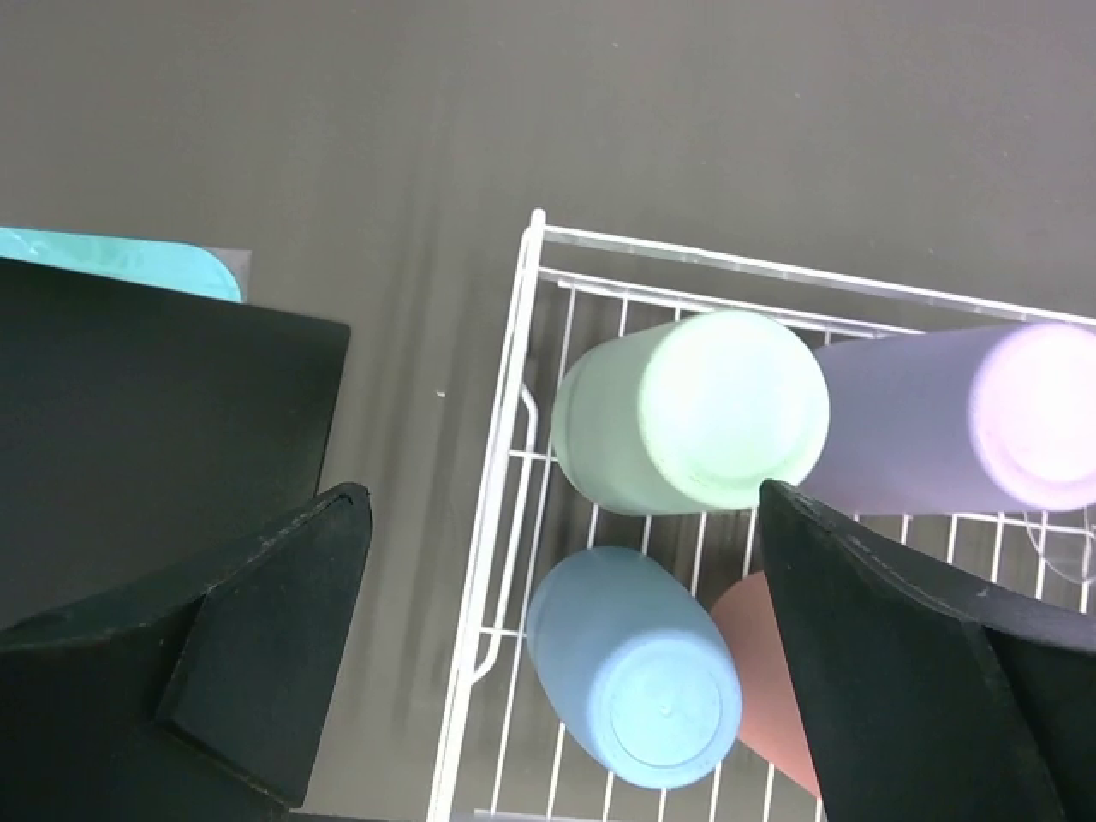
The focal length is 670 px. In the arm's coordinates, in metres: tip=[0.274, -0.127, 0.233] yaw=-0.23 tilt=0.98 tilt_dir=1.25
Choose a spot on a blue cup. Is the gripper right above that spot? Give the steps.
Blue cup: at (637, 670)
Spot straight below the gripper: (512, 487)
Error right in the image ≈ 0.033 m
Error up in the image ≈ -0.057 m
Image right, in the arm's axes = (cos(yaw), sin(yaw)) = (cos(-0.23), sin(-0.23)) = (0.974, -0.228)
Image up, in the arm's axes = (-sin(yaw), cos(yaw)) = (0.228, 0.974)
Move = error right × image right + error up × image up = 0.033 × (0.974, -0.228) + (-0.057) × (0.228, 0.974) = (0.019, -0.063) m
Target = tip + move = (0.274, -0.127) + (0.019, -0.063) = (0.293, -0.190) m
Distance to move = √(0.019² + (-0.063)²) = 0.066 m
Lined up (within 0.02 m)? 0.066 ≥ 0.02, so no
